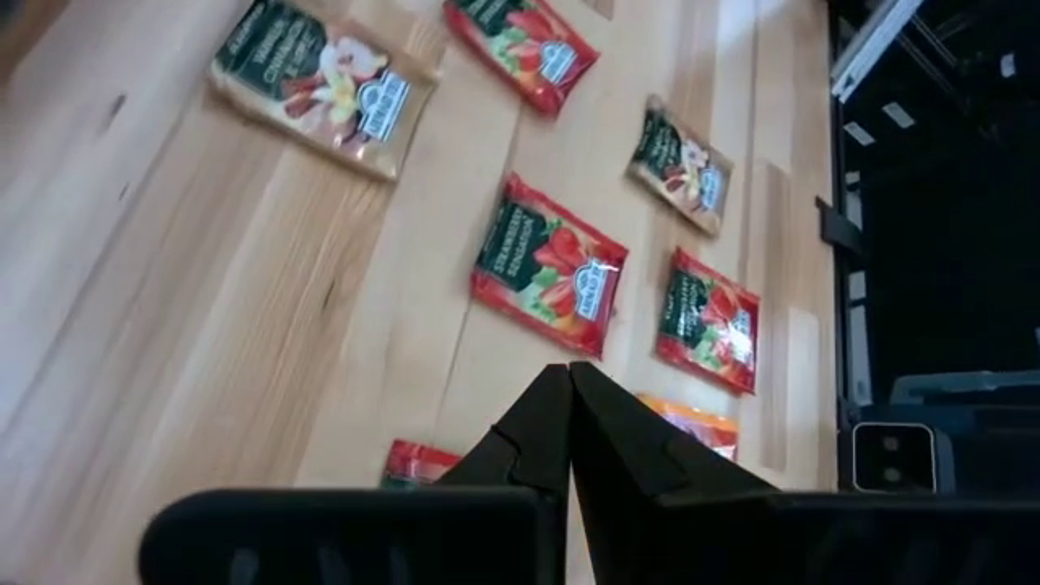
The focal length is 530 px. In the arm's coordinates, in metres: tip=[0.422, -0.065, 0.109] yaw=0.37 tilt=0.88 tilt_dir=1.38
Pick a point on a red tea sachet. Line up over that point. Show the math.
Red tea sachet: at (546, 273)
Where the gripper would land: (393, 437)
Gap right in the picture ≈ 0.063 m
Gap up in the picture ≈ 0.076 m
Picture right, in the arm's axes = (cos(yaw), sin(yaw)) = (cos(0.37), sin(0.37)) = (0.932, 0.362)
Picture up, in the arm's axes = (-sin(yaw), cos(yaw)) = (-0.362, 0.932)
Move = gap right × picture right + gap up × picture up = 0.063 × (0.932, 0.362) + 0.076 × (-0.362, 0.932) = (0.031, 0.094) m
Target = tip + move = (0.422, -0.065) + (0.031, 0.094) = (0.453, 0.029) m
Distance to move = √(0.031² + 0.094²) = 0.099 m
Lined up before moving (within 0.02 m)? 0.099 ≥ 0.02, so no
